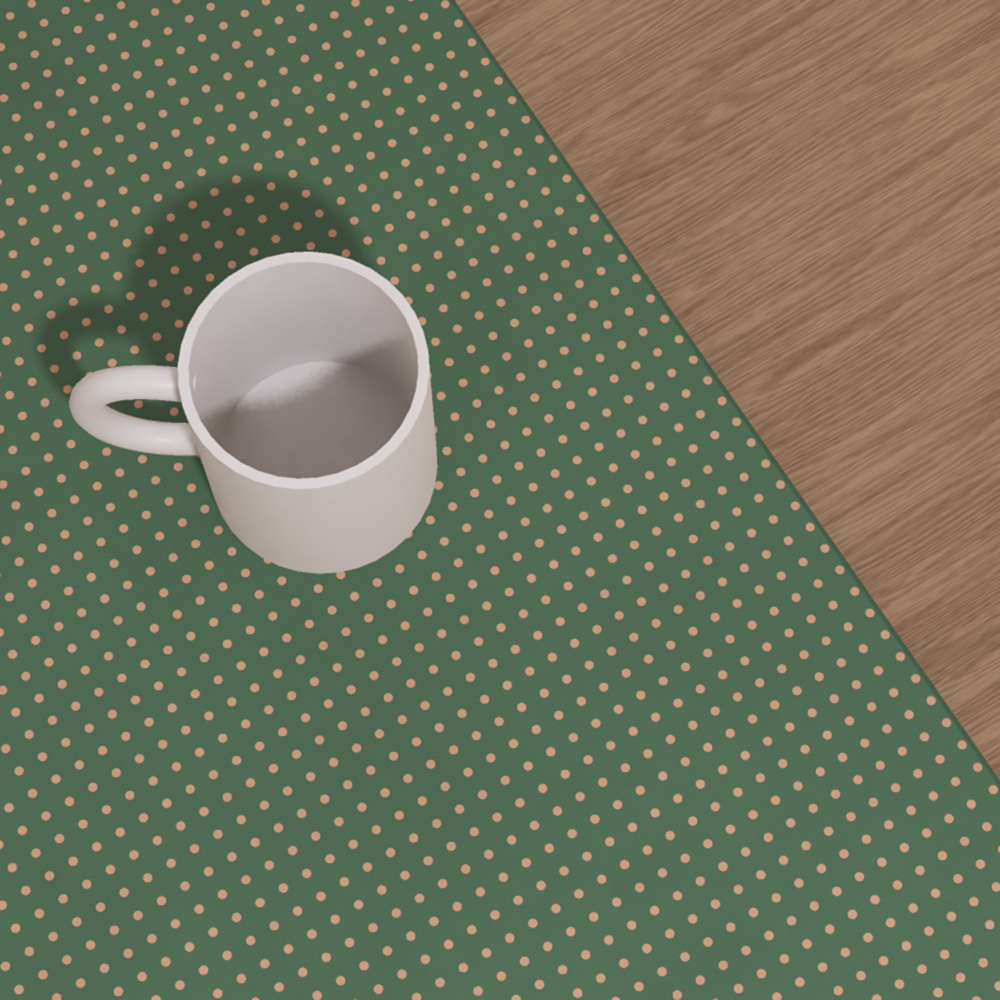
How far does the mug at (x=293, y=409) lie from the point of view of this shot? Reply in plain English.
From where the picture was taken, the mug at (x=293, y=409) is about 904 mm away.
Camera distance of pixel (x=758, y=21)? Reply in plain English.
The camera sees pixel (x=758, y=21) at a depth of 1811 mm.
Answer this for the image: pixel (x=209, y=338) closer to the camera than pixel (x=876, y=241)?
Yes
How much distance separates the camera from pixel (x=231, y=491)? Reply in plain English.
The distance between the camera and pixel (x=231, y=491) comes out to 837 mm.
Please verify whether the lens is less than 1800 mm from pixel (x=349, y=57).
Yes
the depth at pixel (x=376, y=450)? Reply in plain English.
From where the picture was taken, pixel (x=376, y=450) is about 900 mm away.
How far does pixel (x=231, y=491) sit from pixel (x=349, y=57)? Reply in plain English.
The distance separating pixel (x=349, y=57) and pixel (x=231, y=491) is roughly 181 mm.
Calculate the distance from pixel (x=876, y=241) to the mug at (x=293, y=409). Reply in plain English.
Between pixel (x=876, y=241) and the mug at (x=293, y=409), the distance is 922 mm.
